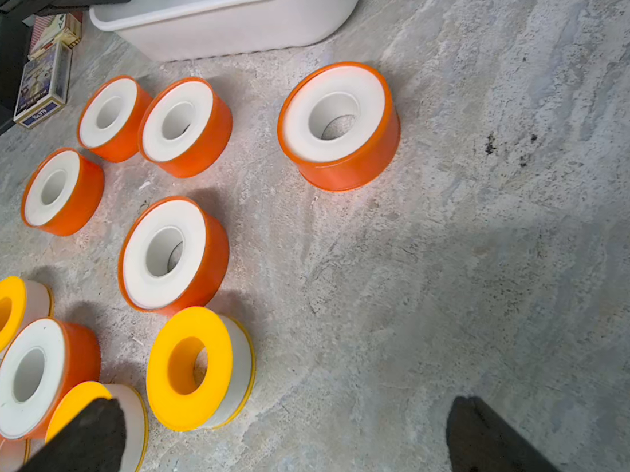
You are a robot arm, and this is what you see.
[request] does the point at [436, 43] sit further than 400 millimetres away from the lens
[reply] no
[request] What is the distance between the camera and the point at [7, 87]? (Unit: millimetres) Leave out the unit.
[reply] 406
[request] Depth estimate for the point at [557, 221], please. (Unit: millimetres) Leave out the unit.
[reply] 187
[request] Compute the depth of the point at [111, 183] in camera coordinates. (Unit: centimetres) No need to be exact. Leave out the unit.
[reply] 31
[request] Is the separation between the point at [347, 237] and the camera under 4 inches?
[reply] no
